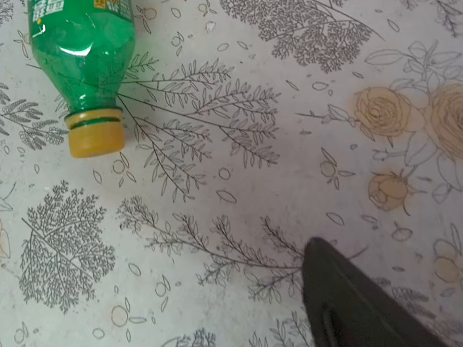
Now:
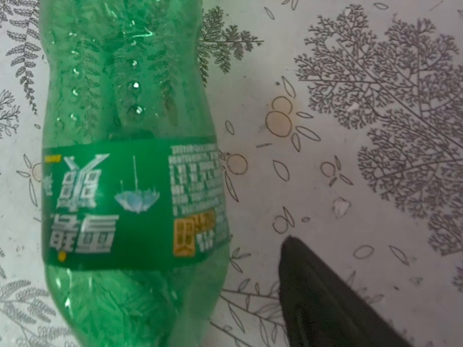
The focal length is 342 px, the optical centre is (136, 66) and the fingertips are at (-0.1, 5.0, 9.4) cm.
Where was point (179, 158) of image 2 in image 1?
out of view
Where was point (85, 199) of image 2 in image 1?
out of view
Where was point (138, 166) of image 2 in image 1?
out of view
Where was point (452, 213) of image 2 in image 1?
[271, 18]
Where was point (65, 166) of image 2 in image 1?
out of view
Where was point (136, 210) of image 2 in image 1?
out of view
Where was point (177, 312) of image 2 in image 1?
[98, 32]
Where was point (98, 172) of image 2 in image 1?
out of view
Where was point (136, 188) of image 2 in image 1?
out of view
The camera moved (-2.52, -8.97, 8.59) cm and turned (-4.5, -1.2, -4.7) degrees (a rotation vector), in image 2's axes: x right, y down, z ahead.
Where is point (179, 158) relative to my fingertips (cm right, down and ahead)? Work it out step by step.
In image 1: out of view, so can't triangulate
Depth ≈ 9.5 cm
Right of the camera ≈ 1.2 cm
Down from the camera ≈ 2.4 cm
Offset = (right, down, depth) - fingertips = (1.2, 2.4, 9.5) - (-0.1, 5.0, 9.4) = (1.3, -2.6, 0.1) cm
Is that point where the fingertips would close? no
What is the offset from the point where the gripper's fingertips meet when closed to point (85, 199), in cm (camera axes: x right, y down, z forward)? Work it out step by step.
In image 1: out of view, so can't triangulate
Depth ≈ 9.3 cm
Right of the camera ≈ -1.4 cm
Down from the camera ≈ 3.4 cm
Offset = (right, down, depth) - fingertips = (-1.4, 3.4, 9.3) - (-0.1, 5.0, 9.4) = (-1.3, -1.6, -0.1) cm
Is that point where the fingertips would close? maybe
